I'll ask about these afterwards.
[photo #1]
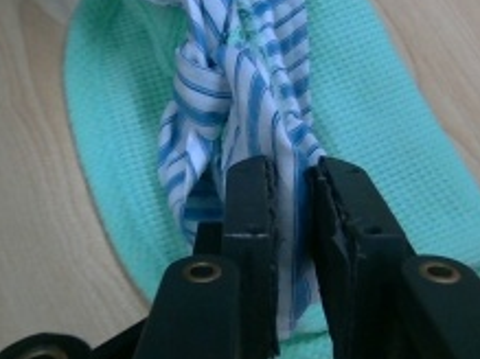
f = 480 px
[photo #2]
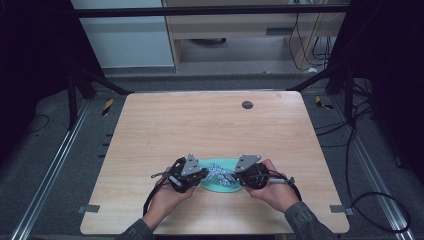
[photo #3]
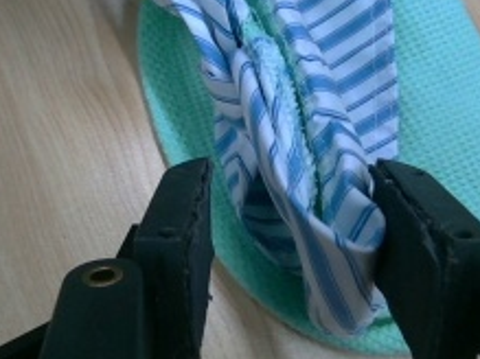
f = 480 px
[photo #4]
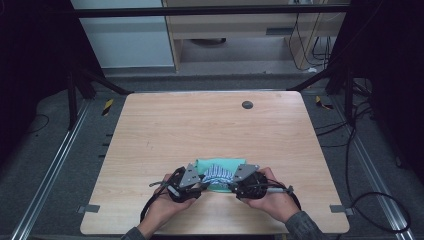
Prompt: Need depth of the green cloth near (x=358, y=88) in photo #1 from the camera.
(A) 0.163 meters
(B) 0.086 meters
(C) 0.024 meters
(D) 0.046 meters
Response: A

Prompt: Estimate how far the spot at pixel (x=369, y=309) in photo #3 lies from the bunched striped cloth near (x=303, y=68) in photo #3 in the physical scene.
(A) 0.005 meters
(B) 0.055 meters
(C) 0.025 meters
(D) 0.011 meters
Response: B

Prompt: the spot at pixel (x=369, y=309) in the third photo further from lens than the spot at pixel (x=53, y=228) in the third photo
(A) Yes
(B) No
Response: B

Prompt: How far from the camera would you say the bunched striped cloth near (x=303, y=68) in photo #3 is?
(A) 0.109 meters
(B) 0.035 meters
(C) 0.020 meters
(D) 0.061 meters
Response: A

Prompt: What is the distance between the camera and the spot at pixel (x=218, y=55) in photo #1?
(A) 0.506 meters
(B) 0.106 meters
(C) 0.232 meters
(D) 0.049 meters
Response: B

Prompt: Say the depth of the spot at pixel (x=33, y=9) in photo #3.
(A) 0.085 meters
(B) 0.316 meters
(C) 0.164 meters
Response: C

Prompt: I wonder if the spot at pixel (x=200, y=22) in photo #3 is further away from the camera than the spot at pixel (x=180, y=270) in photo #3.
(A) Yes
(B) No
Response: A

